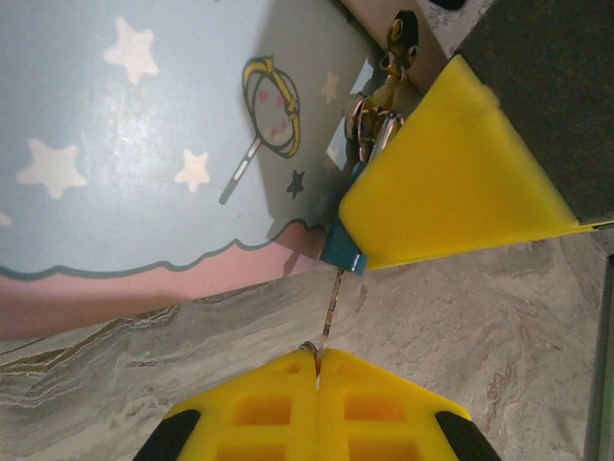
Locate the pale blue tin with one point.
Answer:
(143, 124)

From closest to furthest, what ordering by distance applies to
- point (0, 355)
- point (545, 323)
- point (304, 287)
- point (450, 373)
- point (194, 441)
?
1. point (194, 441)
2. point (0, 355)
3. point (304, 287)
4. point (450, 373)
5. point (545, 323)

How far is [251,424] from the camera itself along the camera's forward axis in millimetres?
73

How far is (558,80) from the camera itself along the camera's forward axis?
6.3 centimetres

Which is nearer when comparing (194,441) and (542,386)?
(194,441)

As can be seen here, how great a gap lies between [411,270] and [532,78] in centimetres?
23.1

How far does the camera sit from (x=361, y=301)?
241 mm

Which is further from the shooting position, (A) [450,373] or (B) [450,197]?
(A) [450,373]

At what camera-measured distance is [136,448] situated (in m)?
0.141

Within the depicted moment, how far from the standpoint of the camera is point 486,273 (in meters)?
0.340

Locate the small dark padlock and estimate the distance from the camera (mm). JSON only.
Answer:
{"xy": [342, 254], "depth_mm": 88}

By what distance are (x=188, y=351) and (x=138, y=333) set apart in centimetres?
2.3

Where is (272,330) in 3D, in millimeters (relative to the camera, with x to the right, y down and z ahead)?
(-20, 52, 197)

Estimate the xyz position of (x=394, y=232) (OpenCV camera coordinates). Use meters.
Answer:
(0.018, 0.000, 0.081)

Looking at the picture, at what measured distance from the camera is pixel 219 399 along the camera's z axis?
6.8 centimetres

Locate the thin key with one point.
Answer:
(332, 303)

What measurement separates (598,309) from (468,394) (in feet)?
0.956

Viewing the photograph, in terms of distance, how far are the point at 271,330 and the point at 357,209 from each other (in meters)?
0.130

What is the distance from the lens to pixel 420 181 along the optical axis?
0.245 ft

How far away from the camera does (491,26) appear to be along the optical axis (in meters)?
0.066
